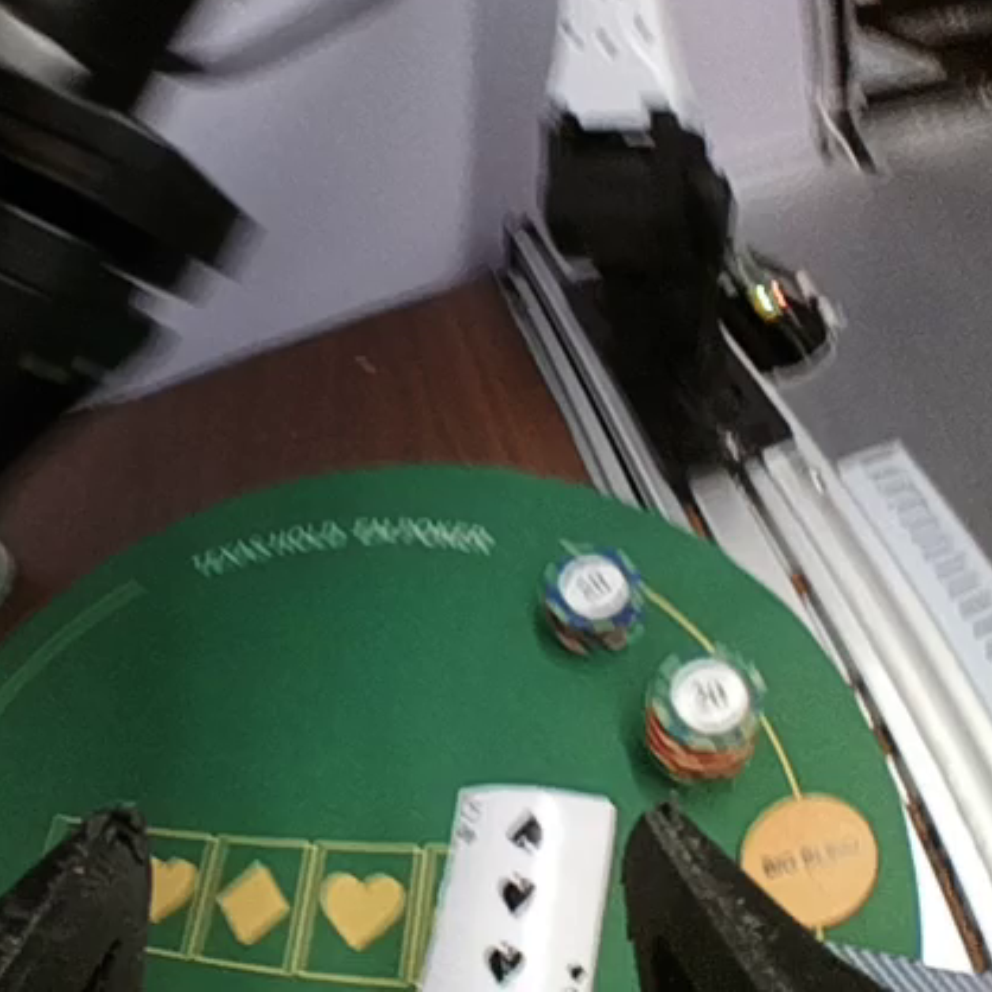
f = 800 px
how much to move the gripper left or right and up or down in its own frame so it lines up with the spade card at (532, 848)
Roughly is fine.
5 centimeters to the right and 15 centimeters down
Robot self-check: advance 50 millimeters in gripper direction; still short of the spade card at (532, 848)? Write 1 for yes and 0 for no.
1
